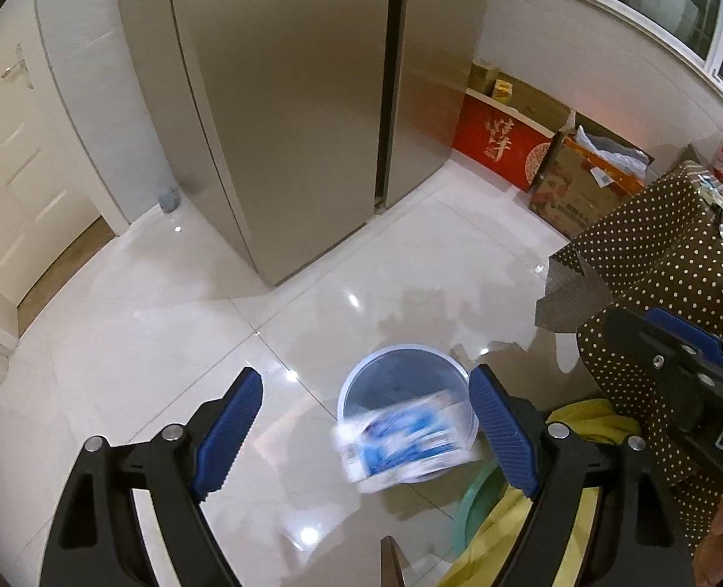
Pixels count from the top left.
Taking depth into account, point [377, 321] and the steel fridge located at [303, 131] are 52.9 cm apart.
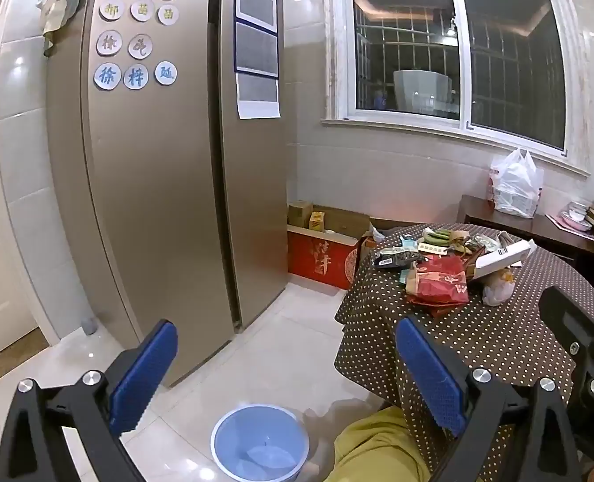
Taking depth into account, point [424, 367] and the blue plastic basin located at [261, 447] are 87.9 cm apart.
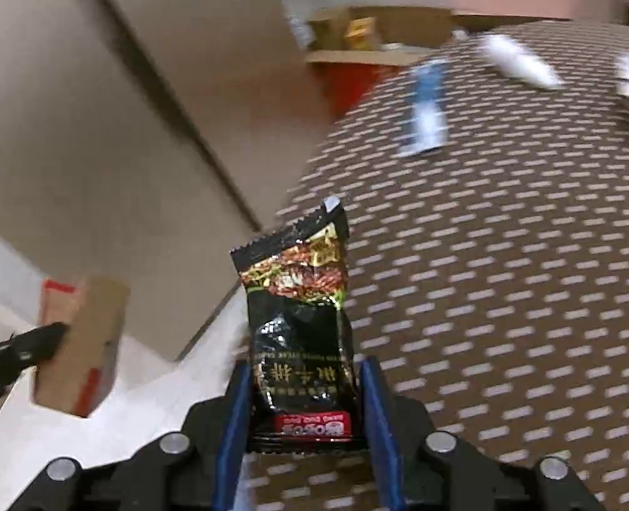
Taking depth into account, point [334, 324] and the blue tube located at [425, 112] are 15.4 cm apart.
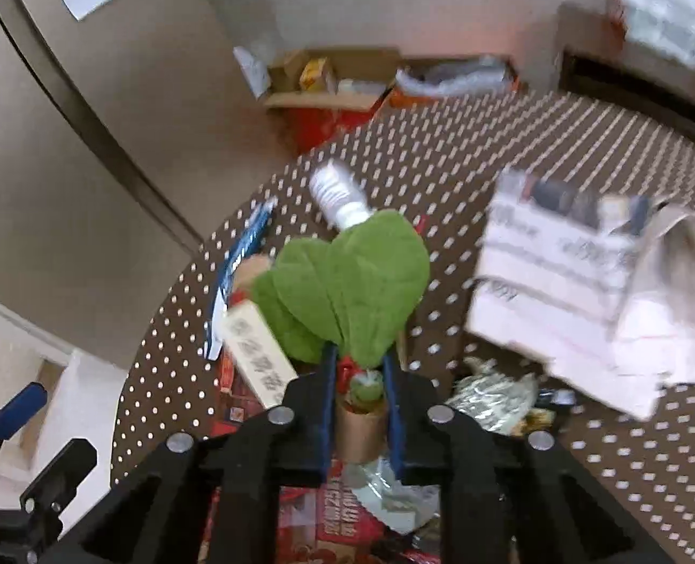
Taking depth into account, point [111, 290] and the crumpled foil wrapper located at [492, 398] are 87.6 cm apart.
